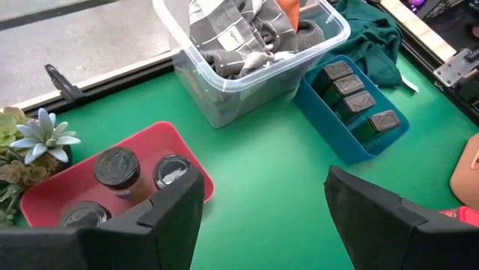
<question>Distance of the small plant at pixel (34, 146) from the lens?</question>
<answer>259 millimetres</answer>
<question>Is the tool tip left of the small plant at pixel (34, 146)?</question>
<answer>No</answer>
